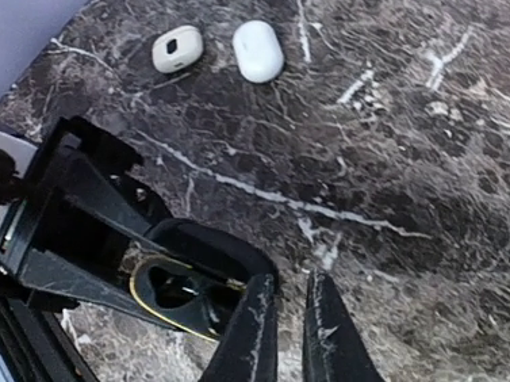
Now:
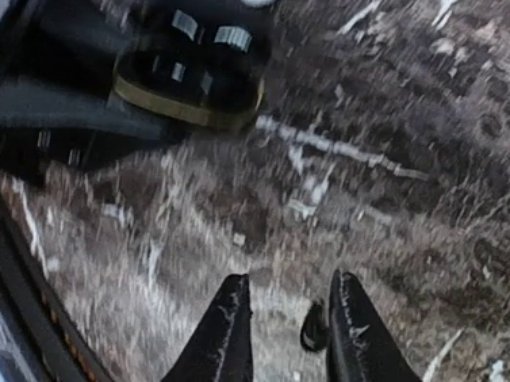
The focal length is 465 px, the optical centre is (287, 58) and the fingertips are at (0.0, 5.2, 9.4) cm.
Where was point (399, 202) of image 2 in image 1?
[405, 263]
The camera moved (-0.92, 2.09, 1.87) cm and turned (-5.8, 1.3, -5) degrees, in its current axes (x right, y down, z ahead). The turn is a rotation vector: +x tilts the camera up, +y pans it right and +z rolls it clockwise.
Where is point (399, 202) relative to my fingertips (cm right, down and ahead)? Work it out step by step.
Match in image 1: (405, 263)
Lens distortion: too large to triangulate
Depth ≈ 27.0 cm
Right of the camera ≈ 6.9 cm
Down from the camera ≈ 8.8 cm
Offset = (right, down, depth) - fingertips = (6.9, 8.8, 27.0) - (0.0, 5.2, 9.4) = (6.9, 3.6, 17.6) cm
Would closing now pinch that exact spot? no
